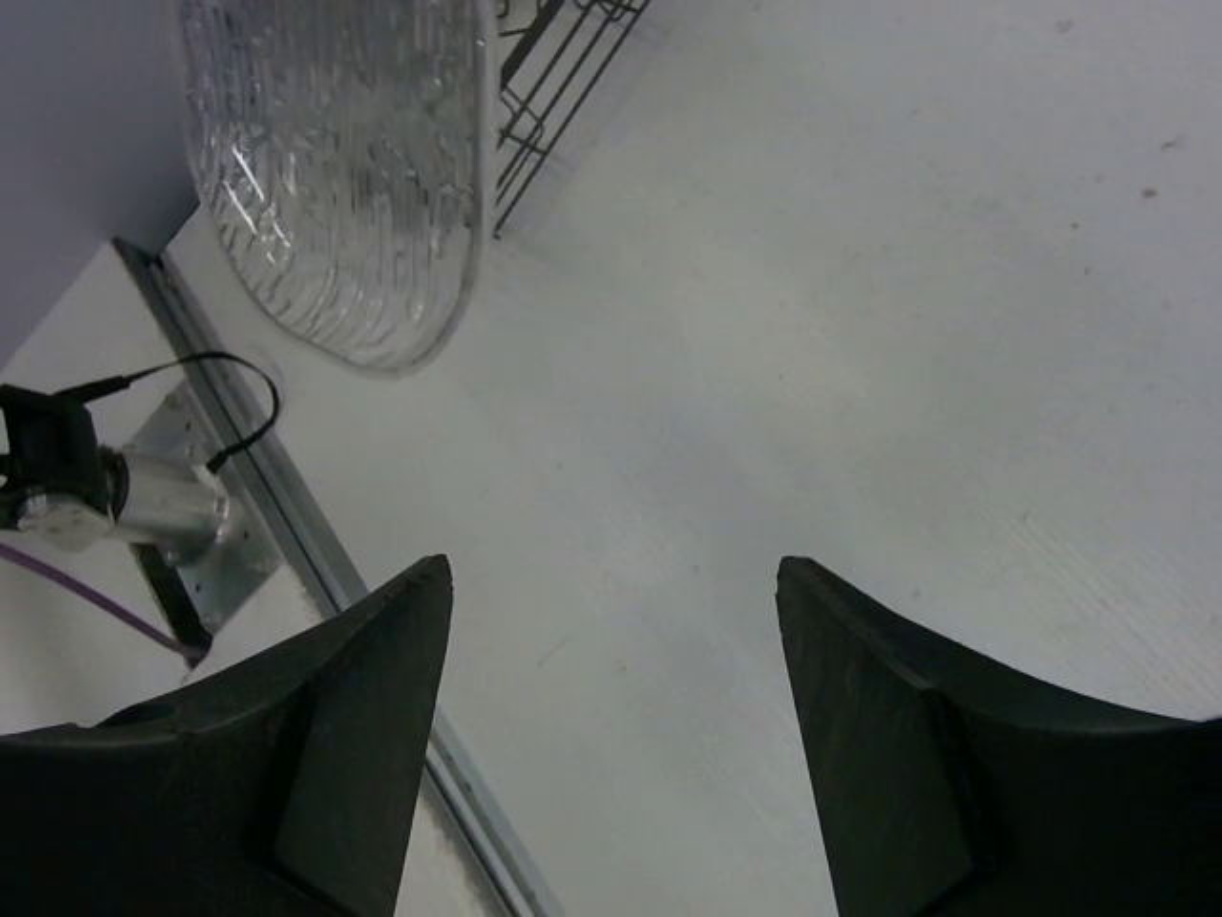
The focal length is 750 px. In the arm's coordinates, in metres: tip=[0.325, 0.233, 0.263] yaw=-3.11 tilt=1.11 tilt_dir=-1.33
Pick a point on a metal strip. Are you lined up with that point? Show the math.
Metal strip: at (503, 870)
Where the gripper would land, going straight down: (814, 612)
Gap right in the image ≈ -0.189 m
Gap up in the image ≈ -0.144 m
Image right, in the arm's axes = (cos(yaw), sin(yaw)) = (cos(-3.11), sin(-3.11)) = (-1.000, -0.032)
Image up, in the arm's axes = (-sin(yaw), cos(yaw)) = (0.032, -1.000)
Move = gap right · image right + gap up · image up = -0.189 · (-1.000, -0.032) + (-0.144) · (0.032, -1.000) = (0.184, 0.150) m
Goal = tip + move = (0.325, 0.233) + (0.184, 0.150) = (0.509, 0.383) m
Distance to move = √(0.184² + 0.150²) = 0.237 m
Lined up (within 0.02 m)? 0.237 ≥ 0.02, so no
